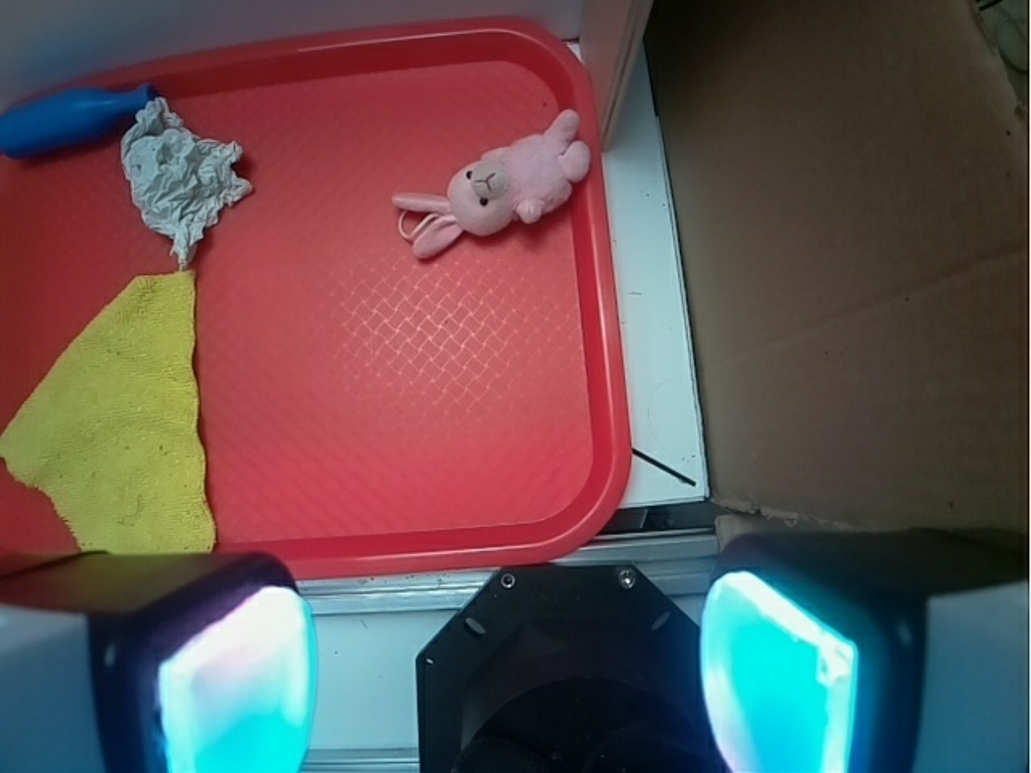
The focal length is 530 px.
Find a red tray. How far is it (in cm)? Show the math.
Location: (451, 435)
Opposite edges: (336, 35), (396, 572)
Span in pixels = √((396 − 336)² + (572 − 35)²) = 540 px
Actual span ≈ 30.3 cm
Distance = focal length × actual span ÷ span in pixels = 530 × 30.3 ÷ 540 = 29.7 cm
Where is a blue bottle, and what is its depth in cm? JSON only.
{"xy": [73, 115], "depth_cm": 28.9}
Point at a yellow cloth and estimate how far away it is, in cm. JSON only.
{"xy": [121, 413], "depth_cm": 29.2}
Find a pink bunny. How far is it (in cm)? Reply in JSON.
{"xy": [503, 187], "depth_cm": 26.8}
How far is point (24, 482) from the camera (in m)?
0.292
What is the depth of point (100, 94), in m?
0.289
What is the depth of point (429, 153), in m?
0.303
